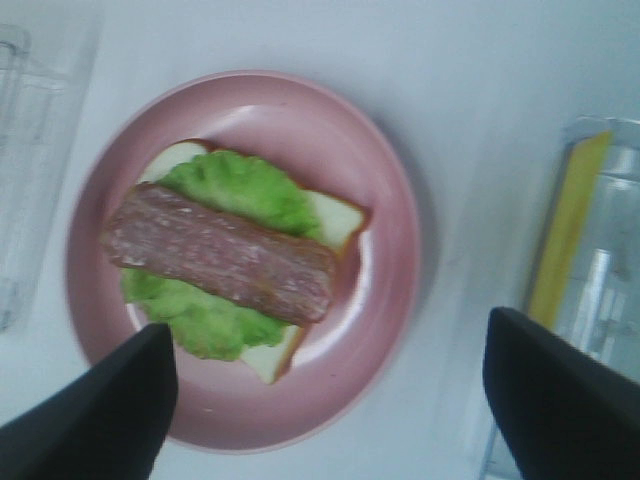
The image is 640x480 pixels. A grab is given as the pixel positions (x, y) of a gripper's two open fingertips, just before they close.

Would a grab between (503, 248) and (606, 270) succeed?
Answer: Yes

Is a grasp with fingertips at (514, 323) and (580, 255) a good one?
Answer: No

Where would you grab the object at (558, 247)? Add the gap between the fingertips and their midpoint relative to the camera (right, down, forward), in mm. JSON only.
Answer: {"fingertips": [[531, 227], [589, 238]], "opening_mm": 26, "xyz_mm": [113, 5, 237]}

